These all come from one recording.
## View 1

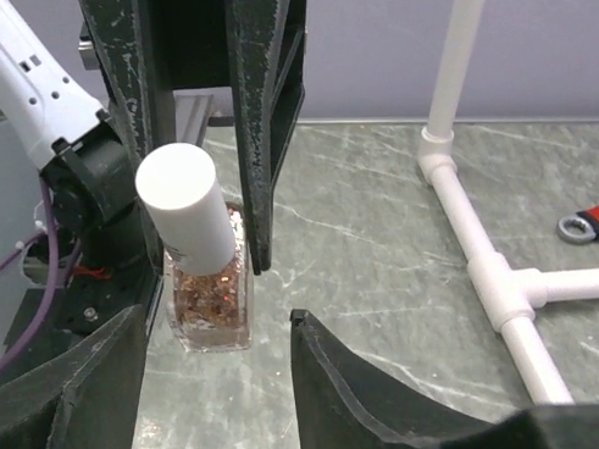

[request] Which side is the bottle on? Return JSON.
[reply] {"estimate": "left"}
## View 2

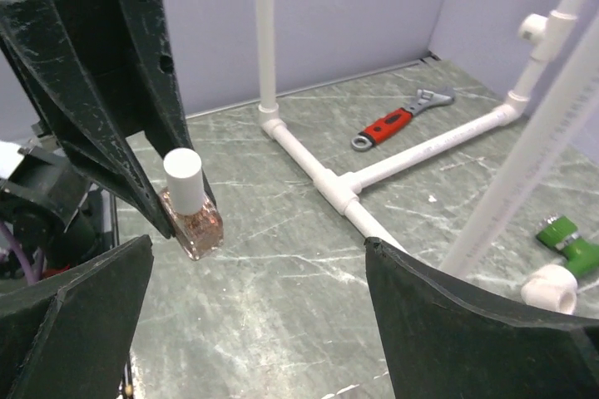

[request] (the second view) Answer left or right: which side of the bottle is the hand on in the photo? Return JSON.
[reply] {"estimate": "right"}
